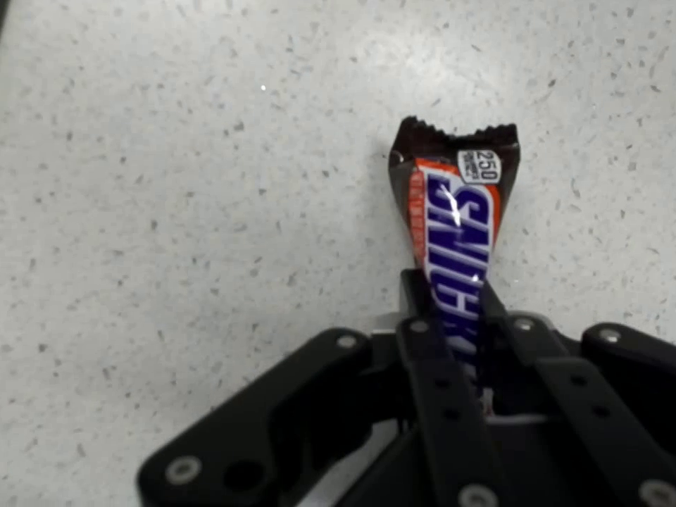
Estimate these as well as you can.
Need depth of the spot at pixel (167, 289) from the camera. About 0.171 m.
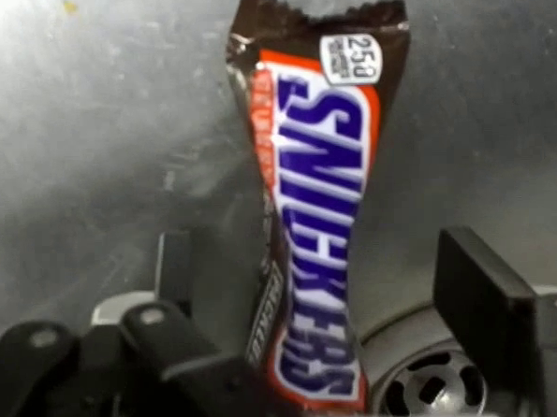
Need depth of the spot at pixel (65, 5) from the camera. About 0.152 m.
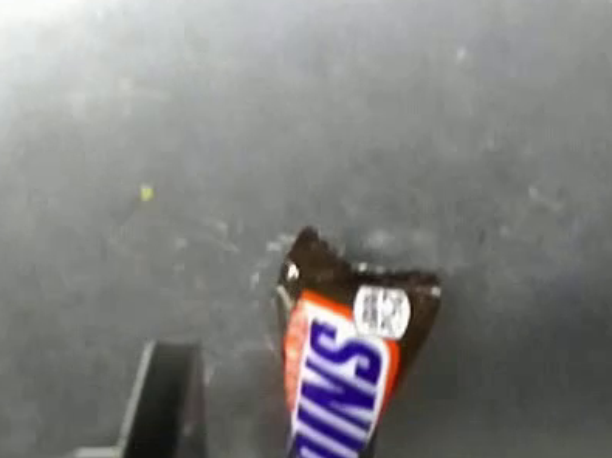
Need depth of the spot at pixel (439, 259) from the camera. About 0.277 m.
